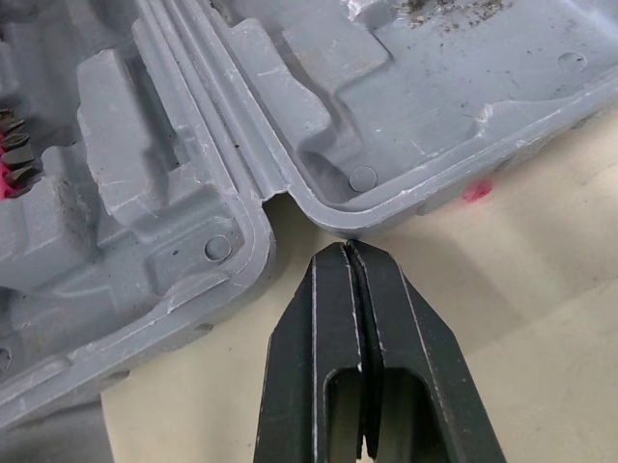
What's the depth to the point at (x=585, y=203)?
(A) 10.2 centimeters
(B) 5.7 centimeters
(A) 10.2 centimeters
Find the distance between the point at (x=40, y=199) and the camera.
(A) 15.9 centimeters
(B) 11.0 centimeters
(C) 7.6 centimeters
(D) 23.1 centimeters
(B) 11.0 centimeters
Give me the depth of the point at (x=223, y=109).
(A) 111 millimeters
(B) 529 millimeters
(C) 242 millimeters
(A) 111 millimeters
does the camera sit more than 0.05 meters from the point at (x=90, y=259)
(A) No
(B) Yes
(B) Yes
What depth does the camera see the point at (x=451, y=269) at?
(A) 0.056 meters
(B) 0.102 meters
(B) 0.102 meters
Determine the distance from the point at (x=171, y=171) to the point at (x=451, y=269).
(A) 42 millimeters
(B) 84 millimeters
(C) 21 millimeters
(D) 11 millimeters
(B) 84 millimeters
